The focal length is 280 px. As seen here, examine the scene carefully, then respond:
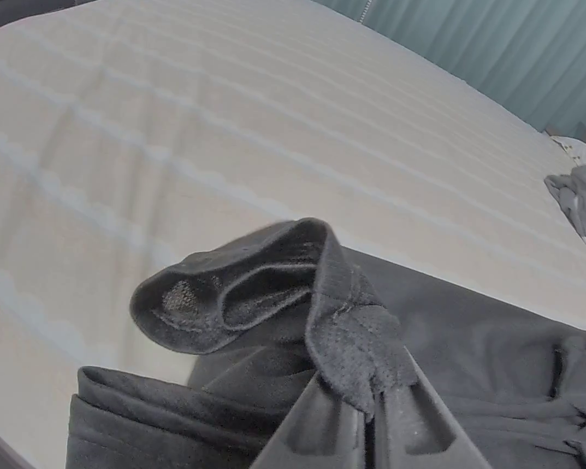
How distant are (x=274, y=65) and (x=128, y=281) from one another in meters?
0.381

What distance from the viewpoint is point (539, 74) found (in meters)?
1.018

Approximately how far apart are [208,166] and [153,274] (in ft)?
0.351

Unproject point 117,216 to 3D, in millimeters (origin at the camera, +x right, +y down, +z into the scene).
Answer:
(-124, -10, 192)

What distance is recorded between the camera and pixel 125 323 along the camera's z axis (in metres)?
0.156

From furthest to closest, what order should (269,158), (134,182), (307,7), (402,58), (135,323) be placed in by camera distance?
(307,7) > (402,58) > (269,158) > (134,182) > (135,323)

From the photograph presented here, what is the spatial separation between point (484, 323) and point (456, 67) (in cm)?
159.9

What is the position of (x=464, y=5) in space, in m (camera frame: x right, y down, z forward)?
(0.802, -1.164, 0.966)

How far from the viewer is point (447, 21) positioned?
1.063 meters

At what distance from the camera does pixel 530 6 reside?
803mm

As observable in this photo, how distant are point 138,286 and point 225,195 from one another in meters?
0.097

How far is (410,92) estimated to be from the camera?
0.545m

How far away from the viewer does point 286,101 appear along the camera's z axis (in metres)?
0.346

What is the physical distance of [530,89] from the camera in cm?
109.8

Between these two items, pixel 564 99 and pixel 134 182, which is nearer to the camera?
pixel 134 182

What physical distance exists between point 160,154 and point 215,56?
23.2 cm

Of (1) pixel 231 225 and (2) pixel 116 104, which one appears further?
(2) pixel 116 104

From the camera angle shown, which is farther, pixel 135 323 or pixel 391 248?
pixel 391 248

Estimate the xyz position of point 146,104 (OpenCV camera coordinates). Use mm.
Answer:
(-155, -125, 266)

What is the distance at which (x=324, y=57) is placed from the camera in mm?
503

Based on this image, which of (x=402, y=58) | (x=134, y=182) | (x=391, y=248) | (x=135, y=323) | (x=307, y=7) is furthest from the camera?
(x=307, y=7)

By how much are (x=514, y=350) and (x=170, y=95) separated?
16.22 inches

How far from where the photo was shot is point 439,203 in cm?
30.7
